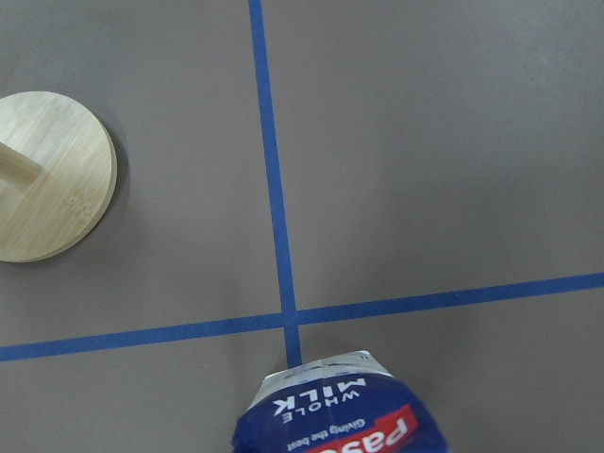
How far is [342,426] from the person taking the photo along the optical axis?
14.7 cm

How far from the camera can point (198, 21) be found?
350mm

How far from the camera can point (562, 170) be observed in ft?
1.05

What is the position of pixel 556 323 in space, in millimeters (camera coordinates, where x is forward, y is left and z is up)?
(300, -174, -65)

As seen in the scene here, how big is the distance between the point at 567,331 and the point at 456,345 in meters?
0.08

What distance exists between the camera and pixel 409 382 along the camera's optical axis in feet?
0.97

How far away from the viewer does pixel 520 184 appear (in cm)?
31.9

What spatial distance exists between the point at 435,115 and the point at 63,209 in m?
0.28

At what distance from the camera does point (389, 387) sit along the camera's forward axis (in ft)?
0.53

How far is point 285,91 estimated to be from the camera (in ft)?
1.10

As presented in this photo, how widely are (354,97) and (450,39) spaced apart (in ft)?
0.30

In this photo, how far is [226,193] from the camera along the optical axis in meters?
0.32

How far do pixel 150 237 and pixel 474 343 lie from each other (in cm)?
23.9

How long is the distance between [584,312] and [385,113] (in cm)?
19.8

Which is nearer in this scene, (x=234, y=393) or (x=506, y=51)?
(x=234, y=393)

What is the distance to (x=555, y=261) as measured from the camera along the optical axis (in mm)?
308

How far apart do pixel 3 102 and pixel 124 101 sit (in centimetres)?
8.7

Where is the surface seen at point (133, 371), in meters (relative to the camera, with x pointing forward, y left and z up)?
(0.300, 0.116, -0.097)

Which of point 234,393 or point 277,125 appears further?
point 277,125

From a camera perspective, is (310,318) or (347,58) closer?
(310,318)

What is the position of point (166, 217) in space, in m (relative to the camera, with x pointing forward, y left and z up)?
(0.320, 0.099, 0.008)
